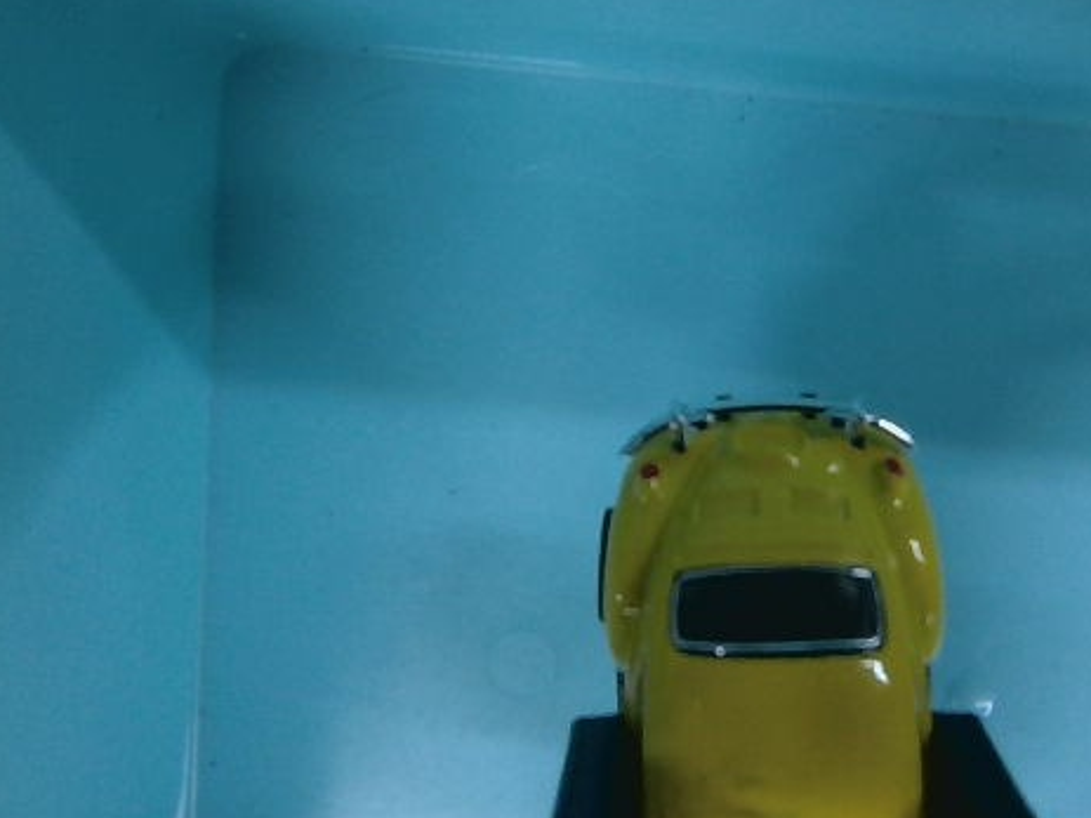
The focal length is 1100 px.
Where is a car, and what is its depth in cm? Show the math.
Position in the image: (769, 555)
Opposite edges: (618, 673), (927, 673)
Span in pixels = 927 − 618 = 309 px
Real span ≈ 4.1 cm
Distance from the camera = focal length × real span ÷ span in pixels = 1100 × 4.1 ÷ 309 = 14.6 cm
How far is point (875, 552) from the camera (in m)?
0.142
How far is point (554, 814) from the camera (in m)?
0.129
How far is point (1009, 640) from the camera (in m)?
0.211
